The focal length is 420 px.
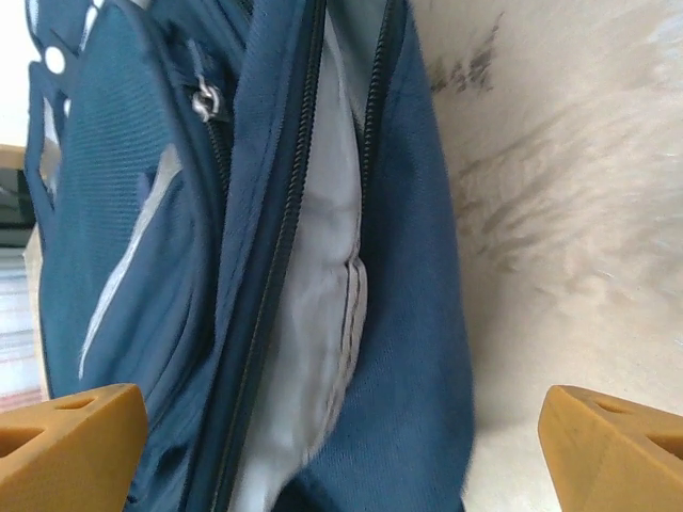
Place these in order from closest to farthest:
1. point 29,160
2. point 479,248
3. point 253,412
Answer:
point 253,412 → point 479,248 → point 29,160

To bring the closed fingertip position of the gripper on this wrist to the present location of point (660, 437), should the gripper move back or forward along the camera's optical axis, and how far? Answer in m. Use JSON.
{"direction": "back", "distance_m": 0.023}

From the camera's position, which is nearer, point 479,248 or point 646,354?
point 646,354

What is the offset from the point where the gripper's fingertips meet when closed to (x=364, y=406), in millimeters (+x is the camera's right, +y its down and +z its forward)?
(6, 10, 25)

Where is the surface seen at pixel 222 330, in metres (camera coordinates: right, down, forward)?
(-0.027, 0.018, 0.099)

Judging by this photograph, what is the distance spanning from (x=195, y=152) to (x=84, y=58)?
0.330ft

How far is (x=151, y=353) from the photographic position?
0.444ft

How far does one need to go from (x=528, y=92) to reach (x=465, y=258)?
5.9 centimetres

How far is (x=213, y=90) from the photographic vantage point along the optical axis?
0.399 ft

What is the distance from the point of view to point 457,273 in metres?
0.110

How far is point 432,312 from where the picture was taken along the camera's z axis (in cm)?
10.9

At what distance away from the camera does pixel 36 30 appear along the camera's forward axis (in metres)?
0.284

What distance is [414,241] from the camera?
0.110m

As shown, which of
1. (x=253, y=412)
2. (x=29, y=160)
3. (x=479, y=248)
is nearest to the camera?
(x=253, y=412)

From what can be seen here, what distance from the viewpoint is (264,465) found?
106 millimetres

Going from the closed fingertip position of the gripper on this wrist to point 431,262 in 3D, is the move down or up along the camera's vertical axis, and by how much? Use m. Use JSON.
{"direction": "up", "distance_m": 0.031}

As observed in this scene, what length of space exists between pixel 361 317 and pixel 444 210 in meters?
0.035

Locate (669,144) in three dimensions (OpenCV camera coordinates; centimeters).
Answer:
(8.8, -2.9, 11.1)

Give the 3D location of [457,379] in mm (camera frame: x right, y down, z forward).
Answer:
(31, 33, 110)

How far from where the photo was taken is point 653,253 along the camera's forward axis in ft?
0.375

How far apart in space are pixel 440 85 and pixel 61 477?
0.159 meters

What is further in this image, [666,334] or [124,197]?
[124,197]

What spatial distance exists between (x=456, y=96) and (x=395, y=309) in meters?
0.088

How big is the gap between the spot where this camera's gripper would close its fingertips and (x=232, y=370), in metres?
0.027

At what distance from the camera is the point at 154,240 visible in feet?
0.421
